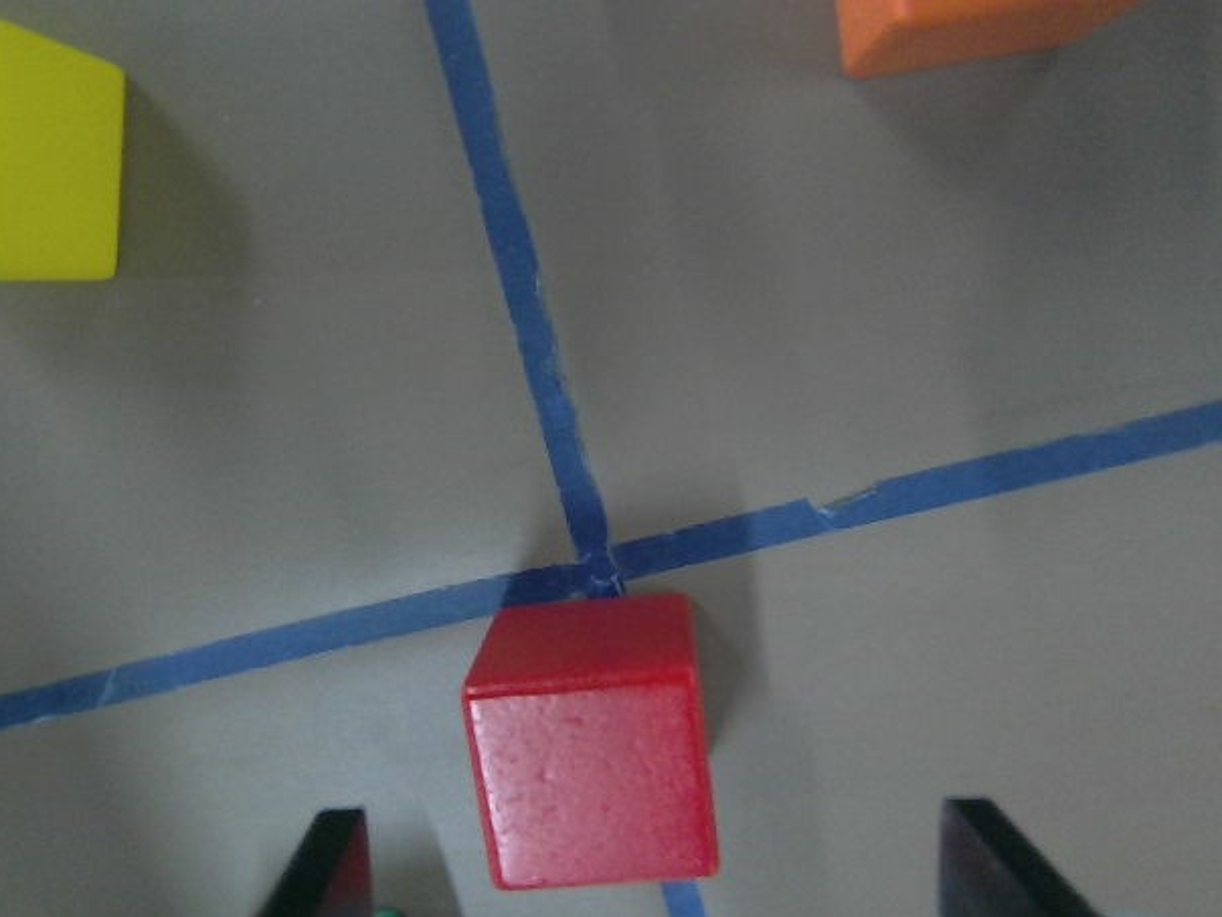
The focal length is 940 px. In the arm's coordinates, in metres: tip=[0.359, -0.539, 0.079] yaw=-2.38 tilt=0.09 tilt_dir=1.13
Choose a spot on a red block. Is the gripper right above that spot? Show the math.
Red block: at (581, 693)
Where the gripper would land: (650, 738)
Error right in the picture ~ -0.014 m
Error up in the picture ~ 0.010 m
Picture right, in the arm's axes = (cos(yaw), sin(yaw)) = (cos(-2.38), sin(-2.38)) = (-0.724, -0.690)
Picture up, in the arm's axes = (-sin(yaw), cos(yaw)) = (0.690, -0.724)
Move = error right * picture right + error up * picture up = -0.014 * (-0.724, -0.690) + 0.010 * (0.690, -0.724) = (0.017, 0.002) m
New position = tip + move = (0.359, -0.539) + (0.017, 0.002) = (0.376, -0.537) m
Length of the move = sqrt(0.017**2 + 0.002**2) = 0.017 m
Lined up (within 0.02 m)? 0.017 < 0.02, so yes
